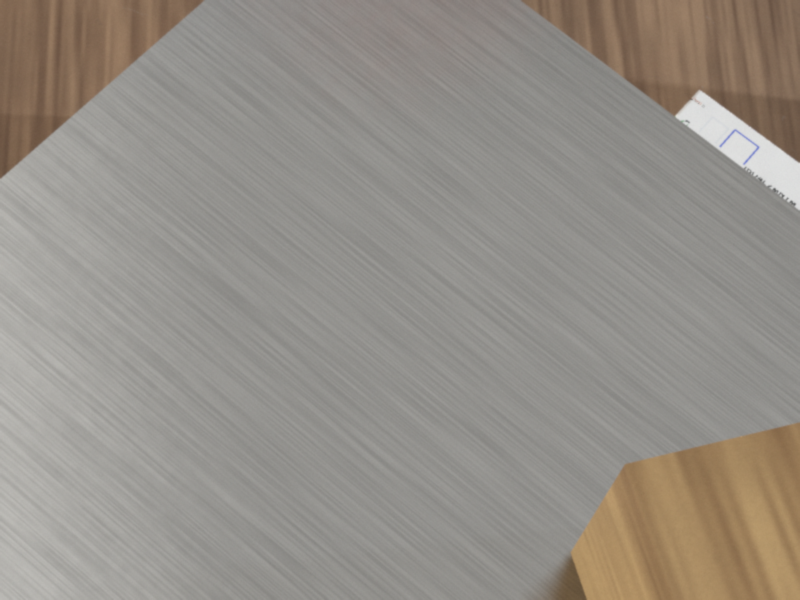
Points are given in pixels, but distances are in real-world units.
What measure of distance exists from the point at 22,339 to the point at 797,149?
439 millimetres

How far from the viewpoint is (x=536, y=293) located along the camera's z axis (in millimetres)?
427

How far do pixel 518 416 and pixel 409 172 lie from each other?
0.060 metres

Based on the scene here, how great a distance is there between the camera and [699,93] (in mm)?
632

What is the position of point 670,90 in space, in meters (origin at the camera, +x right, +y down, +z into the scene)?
(0.104, -0.081, 0.780)

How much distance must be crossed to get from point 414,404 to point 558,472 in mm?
32

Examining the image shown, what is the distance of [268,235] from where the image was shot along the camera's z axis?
1.394 ft

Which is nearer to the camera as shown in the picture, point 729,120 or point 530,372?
point 530,372

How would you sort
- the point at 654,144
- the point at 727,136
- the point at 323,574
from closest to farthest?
the point at 323,574 → the point at 654,144 → the point at 727,136

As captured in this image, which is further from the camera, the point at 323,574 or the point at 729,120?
the point at 729,120

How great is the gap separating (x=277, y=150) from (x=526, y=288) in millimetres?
61

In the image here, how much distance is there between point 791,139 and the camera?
778mm

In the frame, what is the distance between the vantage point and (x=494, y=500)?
405mm

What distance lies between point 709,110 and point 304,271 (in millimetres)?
244

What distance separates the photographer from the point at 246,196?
42.8 cm

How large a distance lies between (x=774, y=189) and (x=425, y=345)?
0.234 meters

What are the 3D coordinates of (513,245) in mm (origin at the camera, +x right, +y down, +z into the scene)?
(24, -12, 432)

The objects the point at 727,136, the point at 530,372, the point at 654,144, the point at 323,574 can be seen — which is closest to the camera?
the point at 323,574

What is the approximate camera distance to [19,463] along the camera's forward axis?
395 mm

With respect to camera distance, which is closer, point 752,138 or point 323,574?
point 323,574

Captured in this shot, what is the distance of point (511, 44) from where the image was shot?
0.455 meters

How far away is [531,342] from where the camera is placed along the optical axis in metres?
0.422

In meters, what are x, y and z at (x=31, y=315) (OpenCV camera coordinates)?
(-0.074, 0.003, 0.409)
